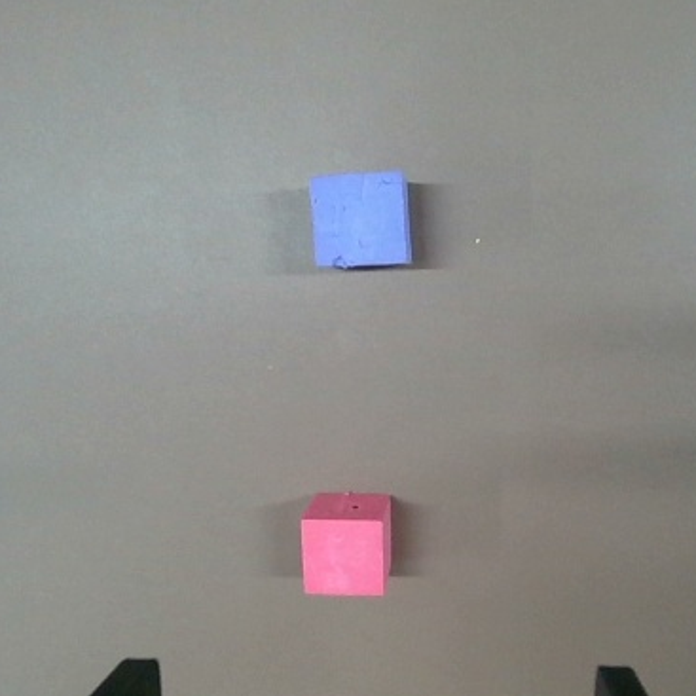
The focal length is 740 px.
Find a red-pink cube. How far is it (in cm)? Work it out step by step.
Pixel: (348, 543)
Edge pixels: (346, 494), (346, 596)
Apparent size = 596 - 494 = 102 px
Actual size ~ 7.9 cm
Distance from the camera = focal length * actual size / apparent size = 740 * 7.9 / 102 = 57.3 cm
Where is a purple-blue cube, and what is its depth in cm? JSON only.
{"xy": [363, 220], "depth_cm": 48.0}
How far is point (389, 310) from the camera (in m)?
0.55
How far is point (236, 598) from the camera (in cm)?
61.0
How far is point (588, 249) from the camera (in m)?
0.54
